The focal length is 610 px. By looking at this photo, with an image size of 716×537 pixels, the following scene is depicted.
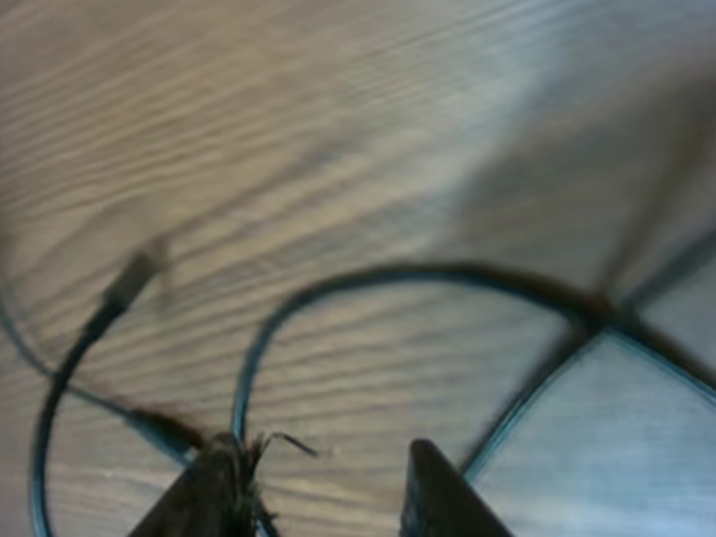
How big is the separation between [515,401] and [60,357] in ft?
0.68

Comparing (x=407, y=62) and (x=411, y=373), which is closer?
(x=407, y=62)

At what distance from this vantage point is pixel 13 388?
300mm

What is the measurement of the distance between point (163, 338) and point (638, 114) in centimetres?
18.6

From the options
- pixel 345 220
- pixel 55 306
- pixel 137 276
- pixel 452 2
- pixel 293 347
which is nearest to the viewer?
pixel 452 2

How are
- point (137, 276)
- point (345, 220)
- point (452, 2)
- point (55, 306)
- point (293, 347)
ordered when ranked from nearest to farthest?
point (452, 2), point (345, 220), point (293, 347), point (137, 276), point (55, 306)

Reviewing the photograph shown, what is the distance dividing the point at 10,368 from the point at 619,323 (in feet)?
0.92

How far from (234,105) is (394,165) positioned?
0.06 meters

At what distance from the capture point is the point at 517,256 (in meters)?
0.17

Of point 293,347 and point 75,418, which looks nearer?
point 293,347

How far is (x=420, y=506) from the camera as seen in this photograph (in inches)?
3.18

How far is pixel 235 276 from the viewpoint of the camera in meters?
0.21

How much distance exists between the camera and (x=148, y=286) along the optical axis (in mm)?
236

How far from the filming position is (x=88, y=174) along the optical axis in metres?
0.23

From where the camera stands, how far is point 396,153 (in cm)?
17.6

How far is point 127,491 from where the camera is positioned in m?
0.28

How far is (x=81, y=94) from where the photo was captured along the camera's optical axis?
222 millimetres

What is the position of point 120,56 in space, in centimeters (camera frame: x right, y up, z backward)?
(-8.5, 7.5, -20.9)

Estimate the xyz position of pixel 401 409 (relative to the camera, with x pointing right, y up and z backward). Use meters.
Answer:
(0.014, -0.046, -0.202)

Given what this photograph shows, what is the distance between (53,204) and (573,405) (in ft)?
0.70

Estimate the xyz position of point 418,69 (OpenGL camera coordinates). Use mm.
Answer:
(17, 55, -165)

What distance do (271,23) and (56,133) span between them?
0.11 meters
